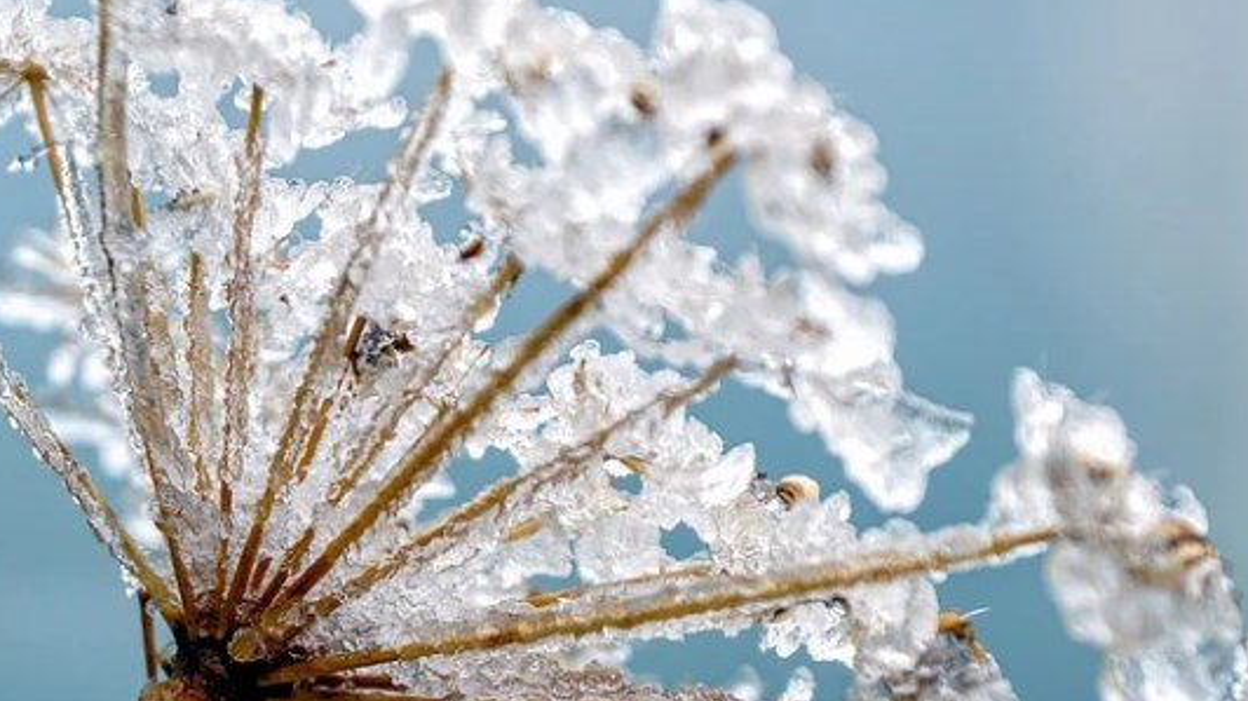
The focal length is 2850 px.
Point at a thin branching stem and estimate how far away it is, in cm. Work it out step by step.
Location: (693, 599)
Opposite edges: (270, 676), (1059, 535)
Size in the image = √((1059 − 270)² + (676 − 535)²) = 801 px
Actual size ≈ 3.2 cm
Depth = focal length × actual size ÷ size in the image = 2850 × 3.2 ÷ 801 = 11.4 cm
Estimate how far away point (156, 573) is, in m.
0.129
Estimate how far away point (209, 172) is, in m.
0.129
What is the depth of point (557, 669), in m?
0.125
